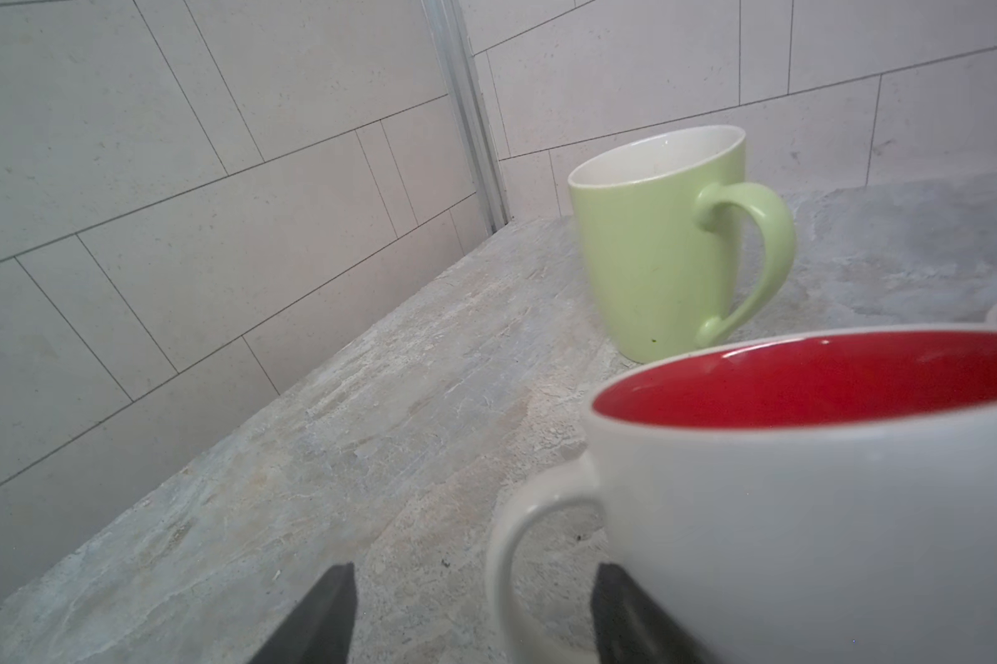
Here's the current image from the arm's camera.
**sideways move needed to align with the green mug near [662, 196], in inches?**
3.2 in right.

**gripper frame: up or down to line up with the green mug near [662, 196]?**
Up.

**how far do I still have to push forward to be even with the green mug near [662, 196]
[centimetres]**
Around 12.9 cm.

